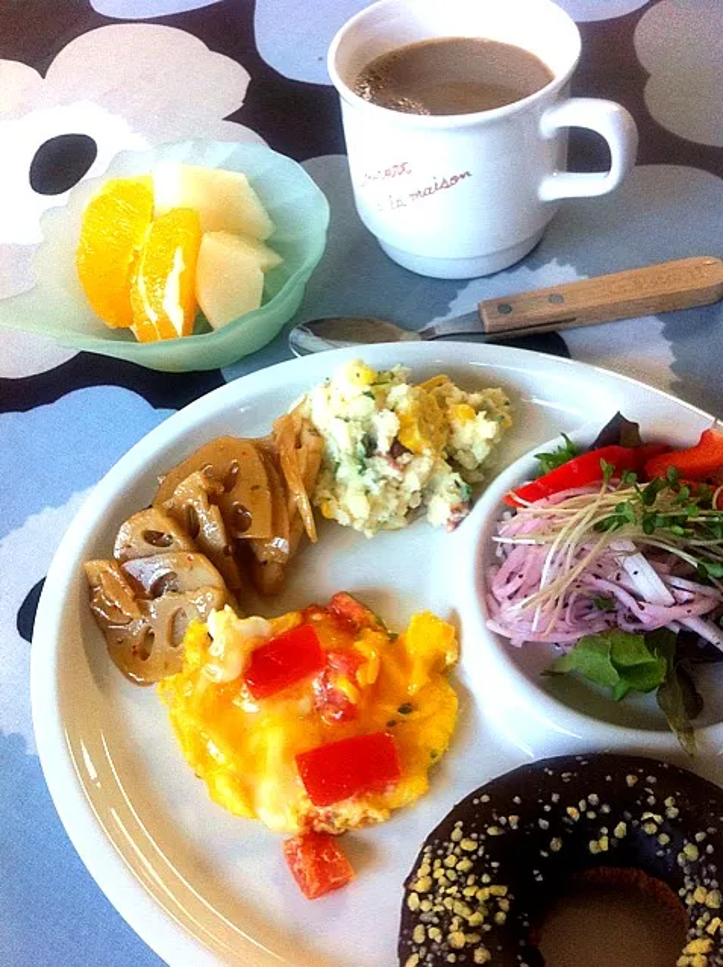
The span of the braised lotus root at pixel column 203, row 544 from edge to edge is 4.4 cm.
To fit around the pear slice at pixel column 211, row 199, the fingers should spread 2.1 cm.
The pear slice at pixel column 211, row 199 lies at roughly 50.3 cm from the camera.
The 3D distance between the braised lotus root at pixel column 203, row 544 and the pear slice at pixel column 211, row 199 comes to 12.7 cm.
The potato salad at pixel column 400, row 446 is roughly 5.3 cm across.
